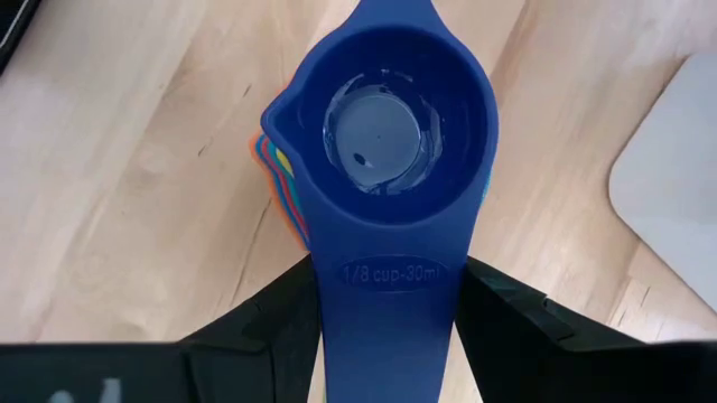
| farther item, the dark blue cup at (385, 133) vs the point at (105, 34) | the point at (105, 34) |
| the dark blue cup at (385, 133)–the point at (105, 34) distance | 13.7 cm |
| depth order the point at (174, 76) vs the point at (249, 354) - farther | the point at (174, 76) |
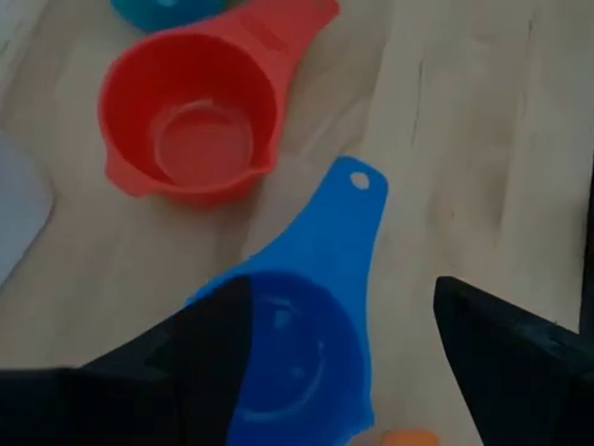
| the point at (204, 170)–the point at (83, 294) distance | 8.1 cm |
